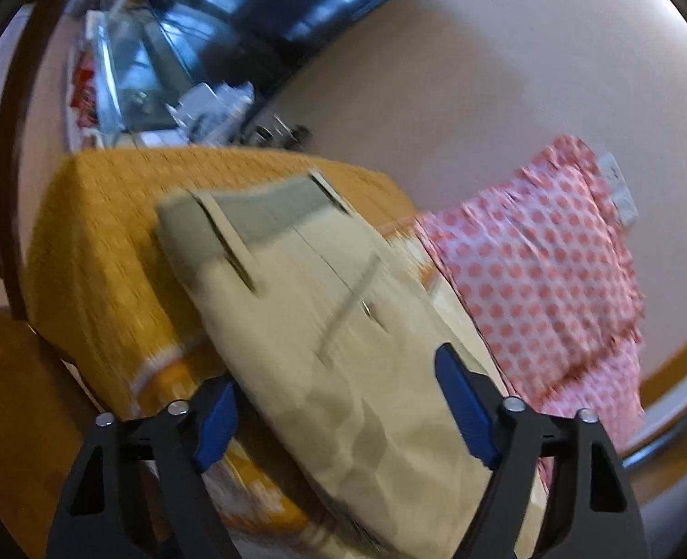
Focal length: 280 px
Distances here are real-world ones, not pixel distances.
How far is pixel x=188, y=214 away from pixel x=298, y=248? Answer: ~74 mm.
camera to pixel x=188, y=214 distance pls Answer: ~107 mm.
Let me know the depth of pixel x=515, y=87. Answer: ~449 mm.
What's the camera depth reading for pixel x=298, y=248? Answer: ~169 mm.
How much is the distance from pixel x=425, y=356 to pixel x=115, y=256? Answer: ~216 mm.
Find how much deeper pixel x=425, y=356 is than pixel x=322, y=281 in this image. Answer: ~44 mm.
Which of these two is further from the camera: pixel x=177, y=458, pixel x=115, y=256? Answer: Pixel x=115, y=256.
